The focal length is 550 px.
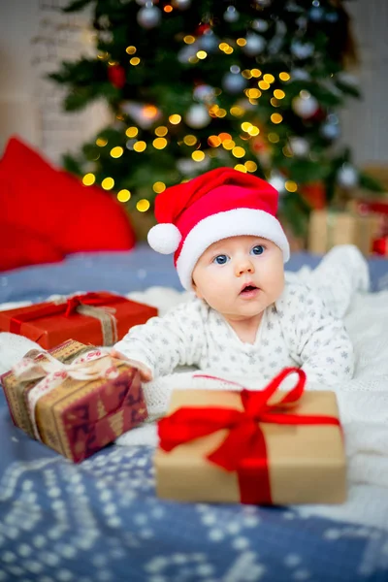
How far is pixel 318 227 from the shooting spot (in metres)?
2.65

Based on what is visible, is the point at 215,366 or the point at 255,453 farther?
the point at 215,366

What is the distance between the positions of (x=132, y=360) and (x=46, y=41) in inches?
95.2

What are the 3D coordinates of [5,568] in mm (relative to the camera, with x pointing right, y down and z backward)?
(-243, 359, -713)

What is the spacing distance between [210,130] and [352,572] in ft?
6.93

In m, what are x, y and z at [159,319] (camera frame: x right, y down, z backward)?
(-0.07, 0.05, -1.06)

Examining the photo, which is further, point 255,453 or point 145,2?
point 145,2

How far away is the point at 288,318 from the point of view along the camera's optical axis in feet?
3.42

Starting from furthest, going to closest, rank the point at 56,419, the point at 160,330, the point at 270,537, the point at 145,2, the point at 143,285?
the point at 145,2 > the point at 143,285 > the point at 160,330 > the point at 56,419 > the point at 270,537

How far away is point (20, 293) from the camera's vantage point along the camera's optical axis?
5.24 feet

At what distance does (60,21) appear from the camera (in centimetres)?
285

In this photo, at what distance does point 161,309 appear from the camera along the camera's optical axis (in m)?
1.36

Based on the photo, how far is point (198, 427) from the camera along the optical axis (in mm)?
658

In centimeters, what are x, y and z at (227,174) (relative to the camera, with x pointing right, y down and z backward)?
(6, -21, -100)

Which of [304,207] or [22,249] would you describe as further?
[304,207]

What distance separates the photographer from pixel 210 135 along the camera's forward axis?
7.96 feet

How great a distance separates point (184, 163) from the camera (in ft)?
7.64

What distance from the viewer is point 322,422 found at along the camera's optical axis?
672 millimetres

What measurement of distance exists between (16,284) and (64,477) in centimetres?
106

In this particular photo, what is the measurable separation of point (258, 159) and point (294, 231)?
343 millimetres

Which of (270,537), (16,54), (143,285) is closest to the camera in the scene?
(270,537)

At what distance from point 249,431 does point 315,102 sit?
204 centimetres

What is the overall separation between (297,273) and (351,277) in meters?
0.22
